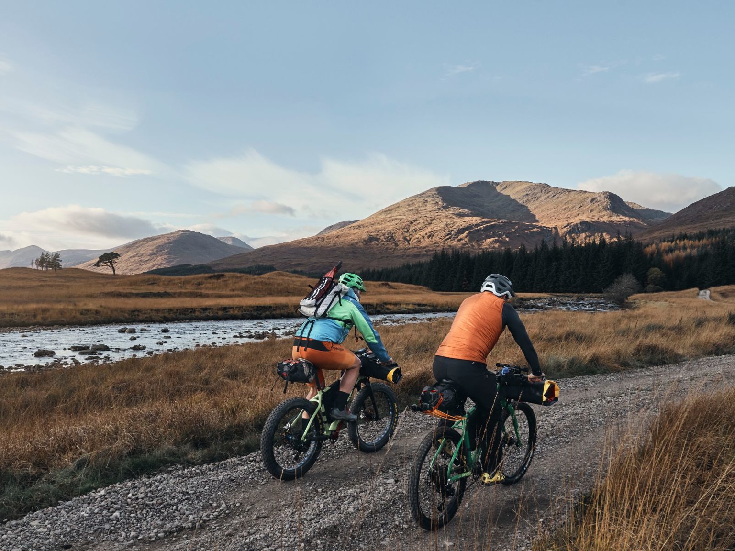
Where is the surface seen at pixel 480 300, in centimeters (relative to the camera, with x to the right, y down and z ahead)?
(124, 28, 485)

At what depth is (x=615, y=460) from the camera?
478 cm

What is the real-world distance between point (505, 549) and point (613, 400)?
6.67 meters

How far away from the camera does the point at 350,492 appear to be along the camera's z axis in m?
5.25

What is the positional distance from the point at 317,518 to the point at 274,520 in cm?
47

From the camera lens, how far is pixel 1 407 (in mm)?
9739

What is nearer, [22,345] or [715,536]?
[715,536]

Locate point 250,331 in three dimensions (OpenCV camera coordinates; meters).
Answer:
(-9.54, 4.56, 34.72)

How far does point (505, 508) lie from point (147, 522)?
3961mm

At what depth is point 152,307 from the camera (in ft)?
157

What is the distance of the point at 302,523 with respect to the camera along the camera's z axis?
4.49 meters

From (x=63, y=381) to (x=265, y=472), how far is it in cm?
1086

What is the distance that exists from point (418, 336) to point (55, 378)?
44.9ft

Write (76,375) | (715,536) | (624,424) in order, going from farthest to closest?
(76,375) → (624,424) → (715,536)

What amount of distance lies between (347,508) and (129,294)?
6990cm

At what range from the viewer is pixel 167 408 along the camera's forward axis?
25.7ft

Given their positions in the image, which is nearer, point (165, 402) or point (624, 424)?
point (624, 424)

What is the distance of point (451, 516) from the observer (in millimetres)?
4565

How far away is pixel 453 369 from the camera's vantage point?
467 centimetres

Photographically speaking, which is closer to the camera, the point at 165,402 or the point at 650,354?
the point at 165,402

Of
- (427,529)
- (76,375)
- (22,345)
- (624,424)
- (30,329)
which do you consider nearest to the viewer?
(427,529)

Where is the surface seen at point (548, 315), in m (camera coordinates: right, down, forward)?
(13.71, 3.12, 33.69)

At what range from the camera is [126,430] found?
6673 millimetres
